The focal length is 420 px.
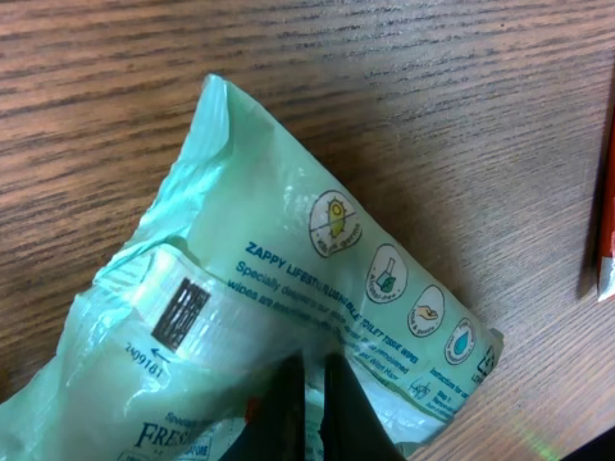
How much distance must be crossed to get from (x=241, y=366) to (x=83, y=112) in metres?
0.06

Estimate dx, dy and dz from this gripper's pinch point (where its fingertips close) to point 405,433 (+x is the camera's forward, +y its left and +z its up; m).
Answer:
(0.017, -0.026, -0.021)

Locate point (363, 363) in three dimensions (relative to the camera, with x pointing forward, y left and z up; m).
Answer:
(0.097, -0.013, -0.031)

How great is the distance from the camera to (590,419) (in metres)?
0.27

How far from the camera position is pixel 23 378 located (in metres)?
0.08

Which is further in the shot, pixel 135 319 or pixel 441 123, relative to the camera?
pixel 441 123

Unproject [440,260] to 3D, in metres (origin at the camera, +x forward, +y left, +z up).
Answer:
(0.135, -0.044, -0.010)

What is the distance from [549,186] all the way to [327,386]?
0.409ft

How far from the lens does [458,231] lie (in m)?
0.14

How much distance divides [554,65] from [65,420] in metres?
0.16

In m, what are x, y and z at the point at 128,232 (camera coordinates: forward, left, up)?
(0.083, 0.036, 0.000)

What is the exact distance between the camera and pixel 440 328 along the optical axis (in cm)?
10.2

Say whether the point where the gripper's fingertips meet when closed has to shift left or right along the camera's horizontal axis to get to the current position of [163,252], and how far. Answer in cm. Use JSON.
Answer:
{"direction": "left", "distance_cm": 2.6}

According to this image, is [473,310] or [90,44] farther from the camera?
[473,310]

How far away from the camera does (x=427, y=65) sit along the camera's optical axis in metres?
0.11

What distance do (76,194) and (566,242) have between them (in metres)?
0.18

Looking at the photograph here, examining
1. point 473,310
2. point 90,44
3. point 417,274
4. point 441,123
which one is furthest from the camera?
point 473,310

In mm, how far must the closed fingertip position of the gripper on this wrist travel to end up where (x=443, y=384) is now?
39

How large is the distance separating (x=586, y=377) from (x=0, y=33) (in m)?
0.30

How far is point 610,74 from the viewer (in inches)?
5.96

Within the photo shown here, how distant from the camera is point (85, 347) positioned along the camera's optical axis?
77 millimetres

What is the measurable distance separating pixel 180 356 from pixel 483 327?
0.267 feet

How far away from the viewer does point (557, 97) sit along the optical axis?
13.9 centimetres

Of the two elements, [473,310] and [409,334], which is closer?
[409,334]

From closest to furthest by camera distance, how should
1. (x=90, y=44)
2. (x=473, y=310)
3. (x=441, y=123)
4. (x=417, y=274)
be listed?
(x=90, y=44) < (x=417, y=274) < (x=441, y=123) < (x=473, y=310)

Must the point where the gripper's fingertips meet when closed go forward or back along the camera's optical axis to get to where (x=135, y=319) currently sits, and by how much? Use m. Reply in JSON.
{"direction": "back", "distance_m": 0.020}

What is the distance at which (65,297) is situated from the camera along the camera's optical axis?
81 mm
